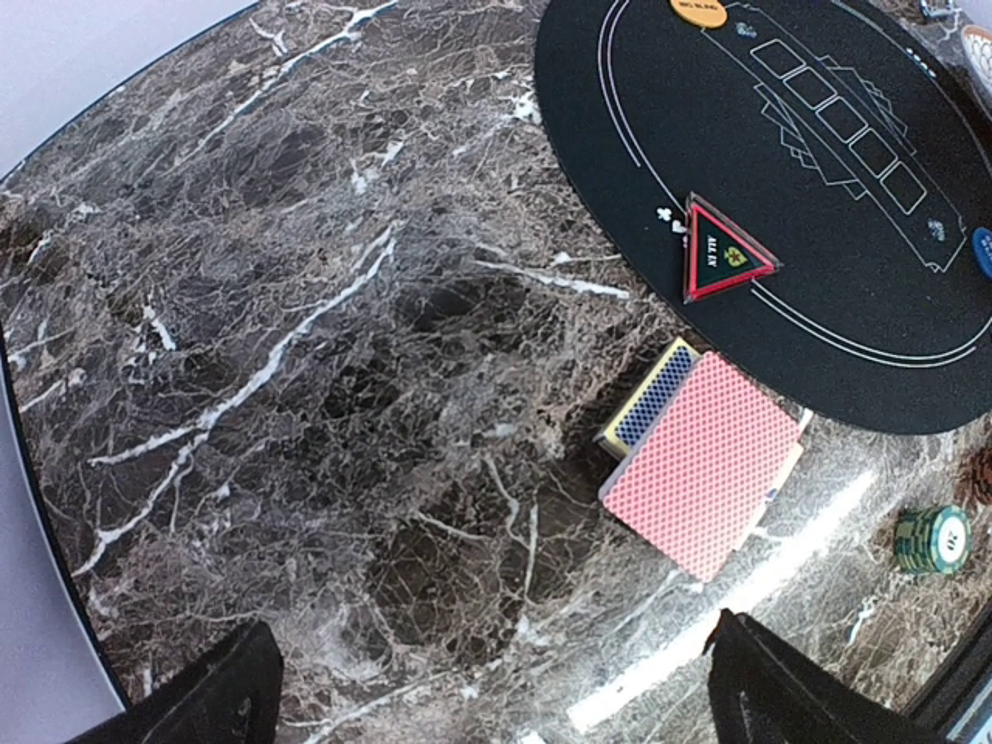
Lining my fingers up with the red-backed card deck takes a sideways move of 8.9 centimeters to the right.
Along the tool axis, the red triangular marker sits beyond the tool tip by 21.9 centimeters.
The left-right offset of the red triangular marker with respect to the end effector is 13.4 centimeters to the right.
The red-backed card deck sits 22.0 centimeters from the camera.
